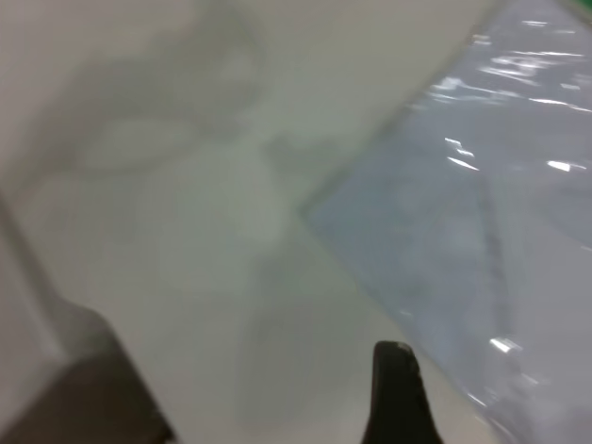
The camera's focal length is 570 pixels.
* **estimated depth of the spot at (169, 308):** 43.4 cm
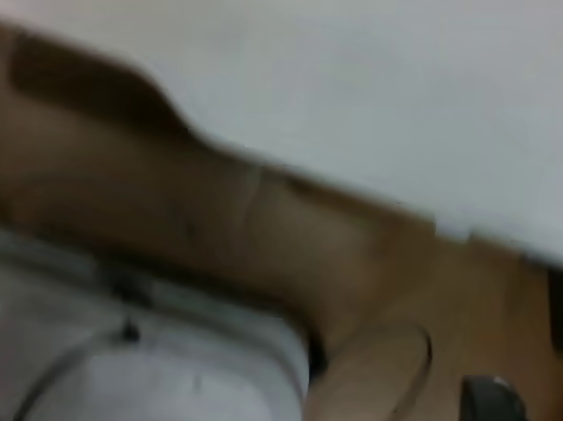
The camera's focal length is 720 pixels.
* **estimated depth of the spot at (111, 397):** 70.3 cm
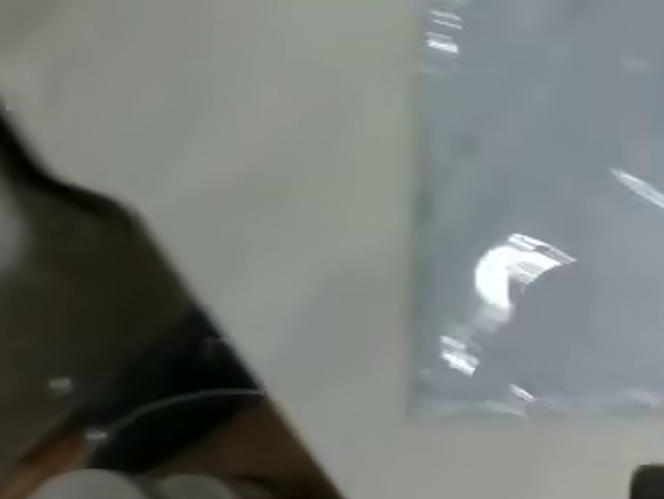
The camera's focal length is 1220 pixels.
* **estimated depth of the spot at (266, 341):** 61.6 cm
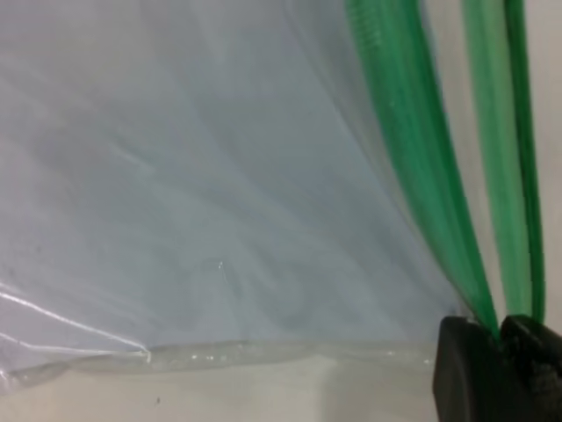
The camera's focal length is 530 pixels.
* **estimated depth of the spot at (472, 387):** 9.6 cm
